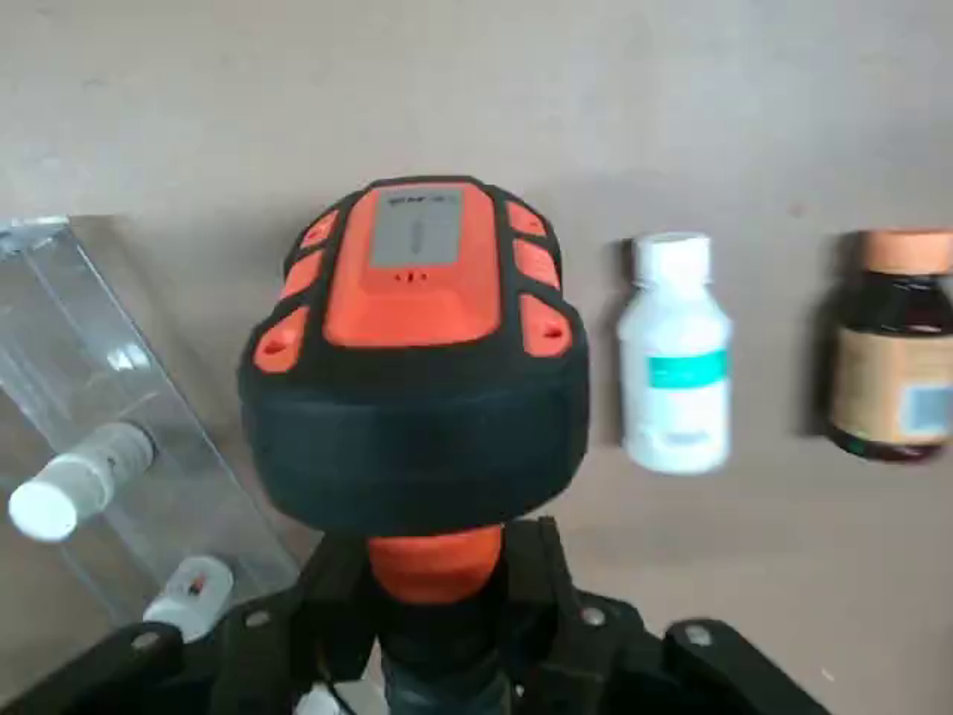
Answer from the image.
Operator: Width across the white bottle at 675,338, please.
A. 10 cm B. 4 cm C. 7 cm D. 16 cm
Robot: B.
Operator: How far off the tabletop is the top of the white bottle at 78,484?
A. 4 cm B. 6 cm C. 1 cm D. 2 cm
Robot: B.
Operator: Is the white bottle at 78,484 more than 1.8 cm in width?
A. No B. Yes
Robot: B.
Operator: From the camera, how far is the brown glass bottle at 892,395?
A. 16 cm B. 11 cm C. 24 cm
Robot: C.
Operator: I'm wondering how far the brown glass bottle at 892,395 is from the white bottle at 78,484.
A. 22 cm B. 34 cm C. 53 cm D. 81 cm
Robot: B.
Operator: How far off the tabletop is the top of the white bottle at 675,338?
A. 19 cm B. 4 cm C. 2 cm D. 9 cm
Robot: B.
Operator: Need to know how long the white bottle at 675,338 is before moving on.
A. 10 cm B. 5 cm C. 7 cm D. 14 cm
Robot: A.
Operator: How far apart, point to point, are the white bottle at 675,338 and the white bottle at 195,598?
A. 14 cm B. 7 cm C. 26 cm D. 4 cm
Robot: C.
